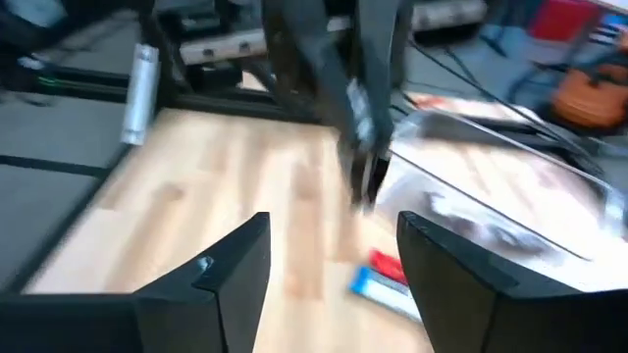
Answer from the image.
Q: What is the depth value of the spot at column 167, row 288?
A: 0.059 m
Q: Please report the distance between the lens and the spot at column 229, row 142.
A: 0.503 m
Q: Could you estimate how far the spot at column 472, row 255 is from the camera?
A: 0.076 m
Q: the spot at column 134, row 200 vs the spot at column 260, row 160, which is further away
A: the spot at column 260, row 160
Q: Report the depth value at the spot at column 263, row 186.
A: 0.436 m
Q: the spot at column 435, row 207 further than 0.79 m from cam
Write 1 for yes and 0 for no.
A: 0
